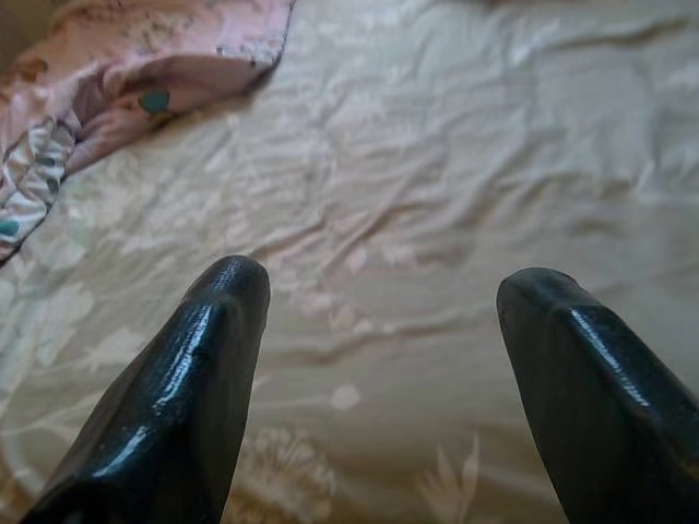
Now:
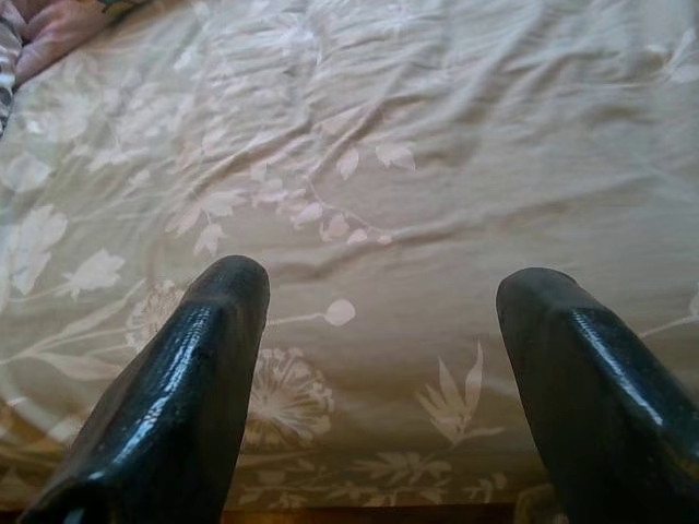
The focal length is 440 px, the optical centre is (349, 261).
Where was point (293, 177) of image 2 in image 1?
[306, 269]
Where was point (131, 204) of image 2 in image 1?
[156, 286]
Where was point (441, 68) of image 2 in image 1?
[441, 180]
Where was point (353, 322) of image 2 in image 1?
[357, 407]
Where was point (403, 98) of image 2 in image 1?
[407, 205]
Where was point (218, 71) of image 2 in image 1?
[244, 173]
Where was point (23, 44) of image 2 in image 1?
[76, 143]
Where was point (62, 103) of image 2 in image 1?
[103, 193]
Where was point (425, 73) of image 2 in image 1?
[426, 184]
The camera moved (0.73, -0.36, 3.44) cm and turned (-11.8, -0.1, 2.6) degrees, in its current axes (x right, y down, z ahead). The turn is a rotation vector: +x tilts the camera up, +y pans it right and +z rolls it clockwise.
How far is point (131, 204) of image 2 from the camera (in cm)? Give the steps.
Same point in image 1: (156, 286)
Lens distortion: small
Without the rotation = (156, 286) rotated by (11.8, 0.1, -2.6) degrees = (155, 204)
Parallax in x = 155 - 131 = 24 px
Pixels from centre = 155 - 349 = -194 px
Depth = (focal length * move right - pixels from centre * move ahead) / parallax = (440 * 0.73 - (-194) * 3.44) / 24 = (321.2 - (-667.36)) / 24 = 988.56 / 24 = 41.2 cm
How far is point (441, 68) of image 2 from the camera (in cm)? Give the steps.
Same point in image 1: (441, 180)
Lens distortion: small
Without the rotation = (441, 180) rotated by (11.8, 0.1, -2.6) degrees = (442, 77)
Parallax in y = 77 - 68 = 9 px, too small to triangulate
Depth by eye: about 42.1 cm
